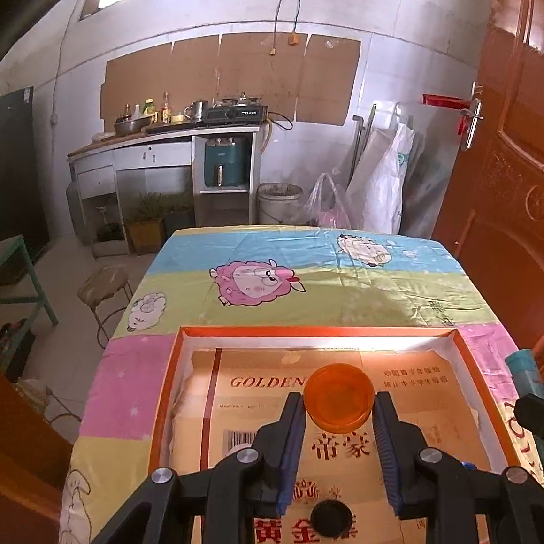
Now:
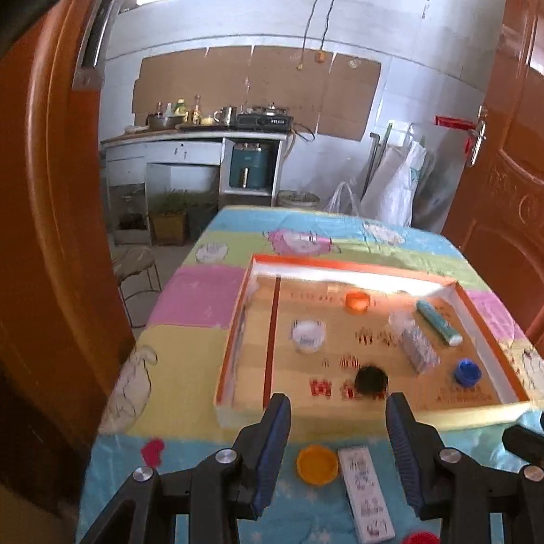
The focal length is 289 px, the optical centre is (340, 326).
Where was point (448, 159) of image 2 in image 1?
[440, 140]
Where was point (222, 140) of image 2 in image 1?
[192, 139]
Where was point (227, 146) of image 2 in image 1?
[198, 144]
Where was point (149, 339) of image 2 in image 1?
[79, 457]
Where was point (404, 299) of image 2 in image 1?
[385, 361]
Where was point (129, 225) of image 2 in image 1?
[106, 237]
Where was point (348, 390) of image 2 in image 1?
[303, 531]
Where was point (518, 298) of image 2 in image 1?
[525, 307]
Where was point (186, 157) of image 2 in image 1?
[155, 160]
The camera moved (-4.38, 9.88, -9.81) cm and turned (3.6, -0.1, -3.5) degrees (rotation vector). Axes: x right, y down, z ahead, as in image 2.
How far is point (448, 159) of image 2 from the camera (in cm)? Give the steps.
Match in image 1: (440, 140)
Lens distortion: too large to triangulate
Depth by eye ≈ 136.0 cm
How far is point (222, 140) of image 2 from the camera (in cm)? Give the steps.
Match in image 1: (192, 139)
Lens distortion: too large to triangulate
Depth by eye ≈ 123.9 cm
